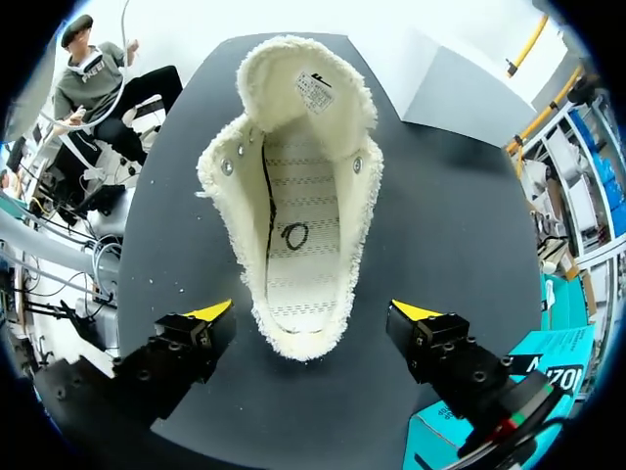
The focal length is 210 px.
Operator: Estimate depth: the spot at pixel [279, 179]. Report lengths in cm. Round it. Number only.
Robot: 20
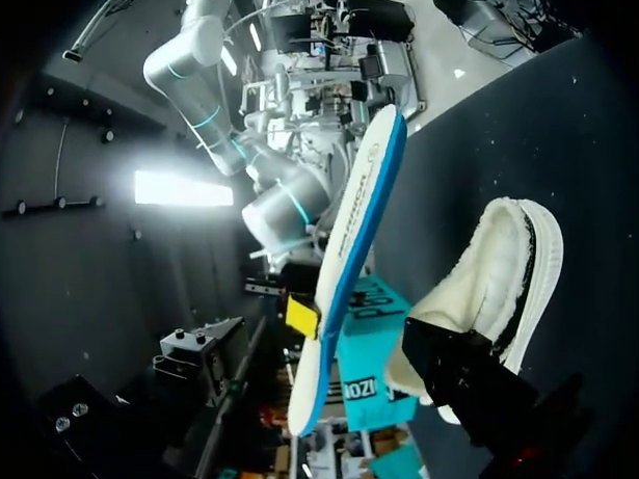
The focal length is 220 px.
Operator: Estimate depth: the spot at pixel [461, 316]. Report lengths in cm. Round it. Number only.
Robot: 17
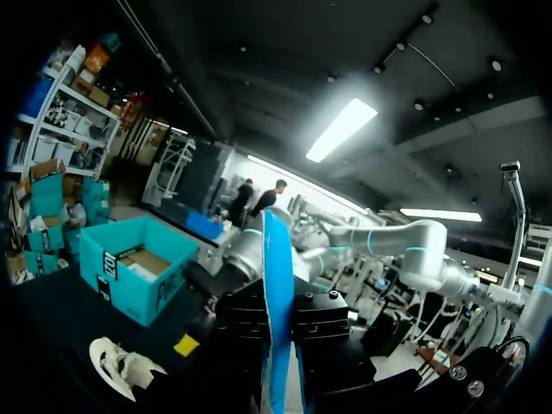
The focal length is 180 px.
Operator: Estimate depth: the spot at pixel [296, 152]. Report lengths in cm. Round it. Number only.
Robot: 475
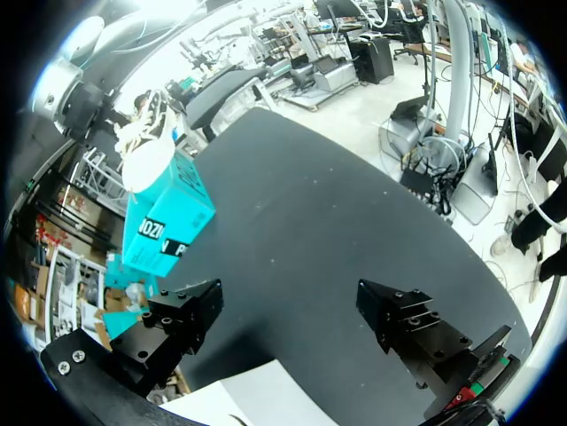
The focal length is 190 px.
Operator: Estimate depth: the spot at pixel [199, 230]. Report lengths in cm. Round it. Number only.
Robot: 47
